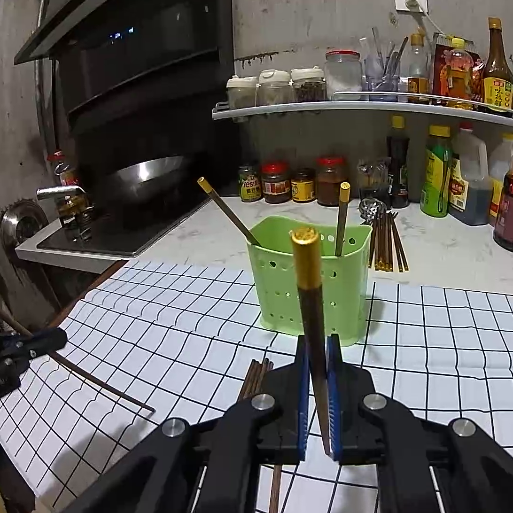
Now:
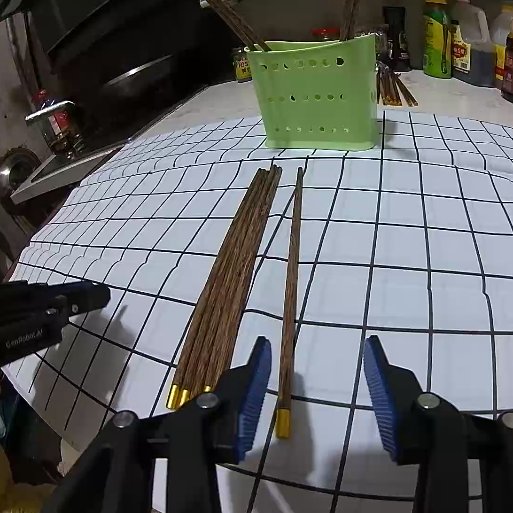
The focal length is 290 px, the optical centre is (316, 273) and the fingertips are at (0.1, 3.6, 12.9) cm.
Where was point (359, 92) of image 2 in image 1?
[349, 300]
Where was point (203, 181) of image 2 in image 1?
[202, 357]
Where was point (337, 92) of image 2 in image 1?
[329, 299]
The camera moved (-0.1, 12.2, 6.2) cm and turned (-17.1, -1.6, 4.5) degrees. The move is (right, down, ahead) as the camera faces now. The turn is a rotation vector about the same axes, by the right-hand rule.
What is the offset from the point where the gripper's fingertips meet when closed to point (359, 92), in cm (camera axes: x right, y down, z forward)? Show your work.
In image 1: (349, 300)
Lens distortion: too large to triangulate
Estimated depth: about 26.1 cm
Right of the camera: about 4.5 cm
Down from the camera: about -19.1 cm
From the fingertips = (right, down, depth) - fingertips = (4.5, -19.1, 26.1) - (0.1, 3.6, 12.9) = (4.4, -22.7, 13.2) cm
Between the fingers? no
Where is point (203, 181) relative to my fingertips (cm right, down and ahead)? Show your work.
In image 1: (202, 357)
Lens distortion: too large to triangulate
Estimated depth: about 31.1 cm
Right of the camera: about -13.4 cm
Down from the camera: about -10.9 cm
From the fingertips = (right, down, depth) - fingertips = (-13.4, -10.9, 31.1) - (0.1, 3.6, 12.9) = (-13.5, -14.5, 18.2) cm
Between the fingers? no
